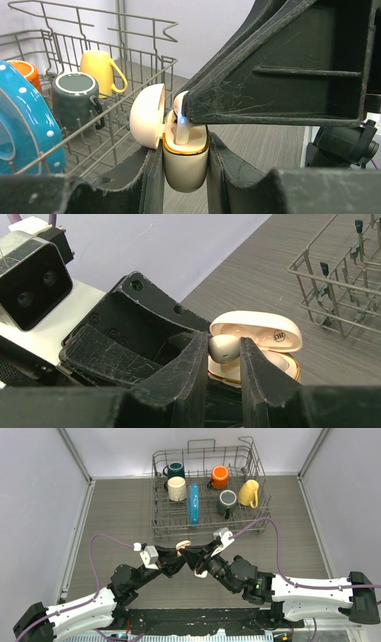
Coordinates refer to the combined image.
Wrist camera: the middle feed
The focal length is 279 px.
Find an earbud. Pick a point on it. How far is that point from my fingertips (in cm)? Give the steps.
Where the fingertips would meet: at (223, 345), depth ≈ 14.9 cm
Earbud: at (226, 346), depth ≈ 14.5 cm
Forward = object depth - fingertip depth = 14.5 - 14.9 = -0.4 cm
Right of the fingertips ≈ 0.2 cm
Down from the fingertips ≈ 0.0 cm
Total distance = sqrt(forward^2 + right^2 + down^2) = sqrt((-0.4)^2 + 0.2^2 + 0.0^2) = 0.4 cm
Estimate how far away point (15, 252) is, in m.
0.148
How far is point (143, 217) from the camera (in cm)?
65.1
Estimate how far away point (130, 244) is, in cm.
65.3
